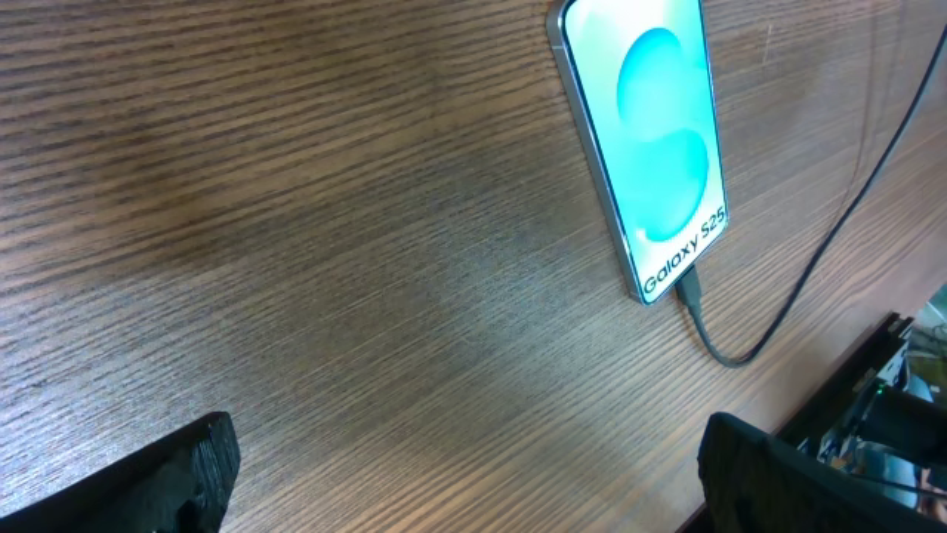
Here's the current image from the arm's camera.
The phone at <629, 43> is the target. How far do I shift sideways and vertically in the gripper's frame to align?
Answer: 5.6 cm to the right, 6.9 cm up
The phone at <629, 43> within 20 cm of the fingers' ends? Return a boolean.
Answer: True
